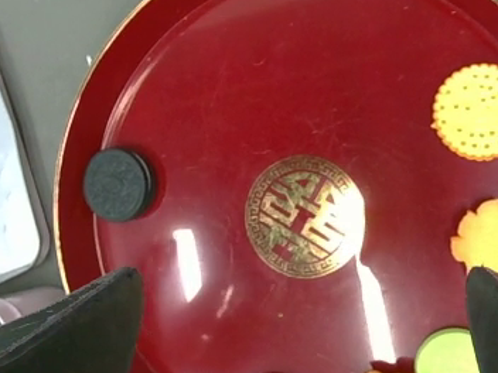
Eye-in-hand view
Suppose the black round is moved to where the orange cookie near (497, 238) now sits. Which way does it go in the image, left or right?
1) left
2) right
2
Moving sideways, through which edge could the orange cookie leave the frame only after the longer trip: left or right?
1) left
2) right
1
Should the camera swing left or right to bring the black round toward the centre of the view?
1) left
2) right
1
